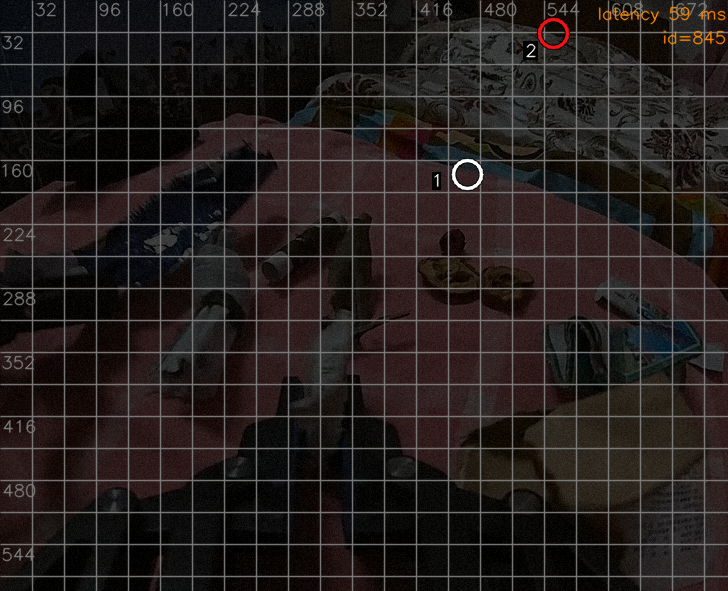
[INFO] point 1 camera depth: 28.4 cm
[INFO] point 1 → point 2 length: 231.8 cm
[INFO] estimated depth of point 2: 176.4 cm
